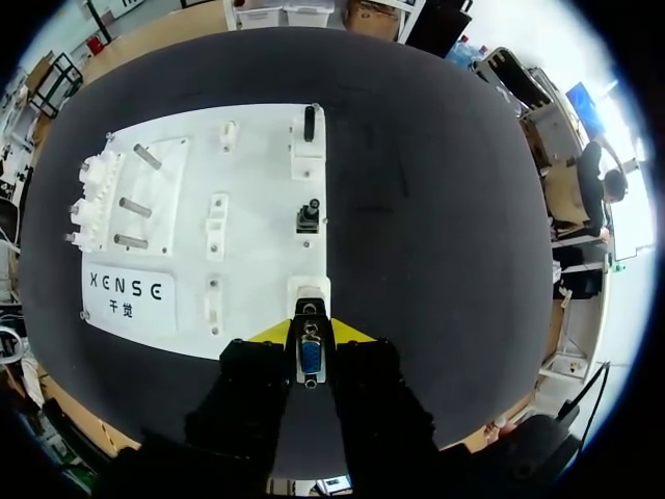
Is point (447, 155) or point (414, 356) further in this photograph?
point (447, 155)

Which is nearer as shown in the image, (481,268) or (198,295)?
(198,295)

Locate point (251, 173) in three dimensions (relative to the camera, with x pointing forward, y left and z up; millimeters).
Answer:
(185, 61, 63)

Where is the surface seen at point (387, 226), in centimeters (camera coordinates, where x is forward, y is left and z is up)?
(20.3, -6.4, 1.6)

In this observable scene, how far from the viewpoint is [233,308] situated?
0.552ft

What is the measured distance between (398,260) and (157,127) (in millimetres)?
307

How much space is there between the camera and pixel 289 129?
0.639 ft

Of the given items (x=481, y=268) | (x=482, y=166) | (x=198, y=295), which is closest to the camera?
(x=198, y=295)

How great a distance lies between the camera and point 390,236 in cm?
20.2

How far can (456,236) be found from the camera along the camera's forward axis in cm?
21.3

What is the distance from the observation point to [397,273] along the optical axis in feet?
0.651

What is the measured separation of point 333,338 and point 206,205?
15.5 centimetres

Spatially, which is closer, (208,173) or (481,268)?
(208,173)

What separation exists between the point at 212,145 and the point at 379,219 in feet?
0.591

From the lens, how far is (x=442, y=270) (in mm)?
206

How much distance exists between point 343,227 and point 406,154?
0.115m

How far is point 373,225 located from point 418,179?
7.8cm

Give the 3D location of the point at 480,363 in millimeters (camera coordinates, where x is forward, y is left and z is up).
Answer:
(200, -212, -160)

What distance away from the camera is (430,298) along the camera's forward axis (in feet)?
0.656

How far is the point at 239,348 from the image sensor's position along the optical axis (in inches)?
3.22

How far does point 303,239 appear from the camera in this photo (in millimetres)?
182

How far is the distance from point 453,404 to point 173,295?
34.9cm

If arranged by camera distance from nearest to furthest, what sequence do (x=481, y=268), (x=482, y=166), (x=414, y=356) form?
(x=414, y=356) < (x=481, y=268) < (x=482, y=166)
